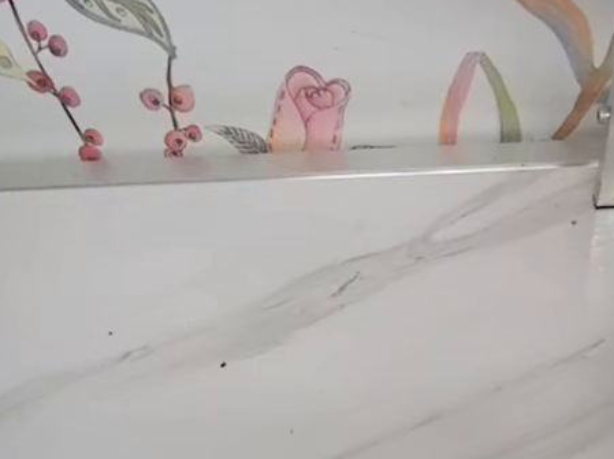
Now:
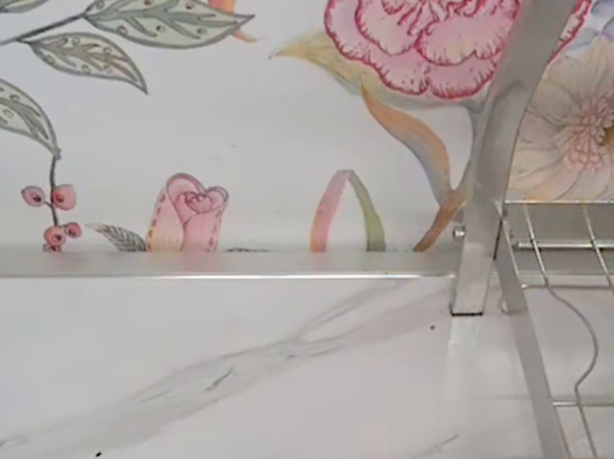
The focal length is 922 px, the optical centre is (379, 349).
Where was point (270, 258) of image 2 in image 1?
[396, 155]
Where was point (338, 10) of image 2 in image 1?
out of view
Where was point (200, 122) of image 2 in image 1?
[318, 8]
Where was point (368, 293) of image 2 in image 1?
[502, 187]
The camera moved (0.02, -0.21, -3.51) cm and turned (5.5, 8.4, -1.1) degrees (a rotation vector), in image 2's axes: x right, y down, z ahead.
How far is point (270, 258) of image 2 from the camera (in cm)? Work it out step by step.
Match in image 1: (396, 155)
Lens distortion: small, but non-square pixels can throw off triangulation
Depth ≈ 61.8 cm
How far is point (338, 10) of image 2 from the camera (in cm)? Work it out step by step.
Match in image 1: out of view, so can't triangulate
Depth ≈ 52.8 cm
